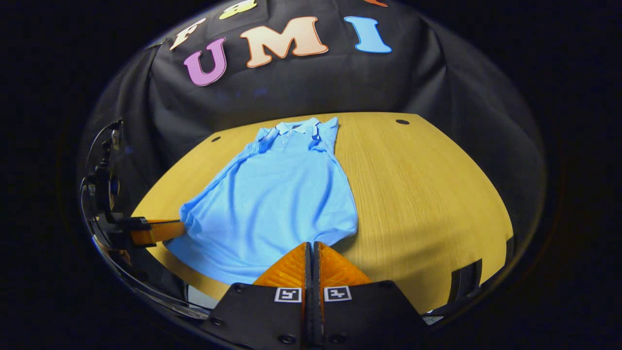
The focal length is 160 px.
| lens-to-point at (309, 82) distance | 53.4 cm |
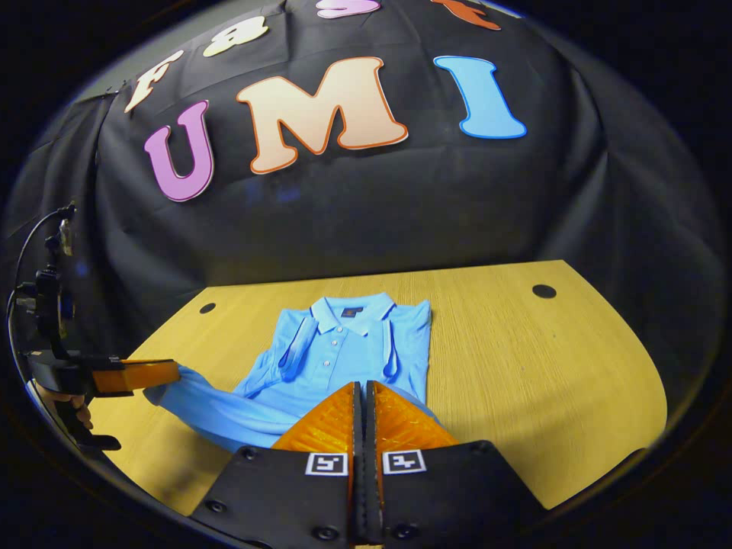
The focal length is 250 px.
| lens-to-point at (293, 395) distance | 28.1 cm |
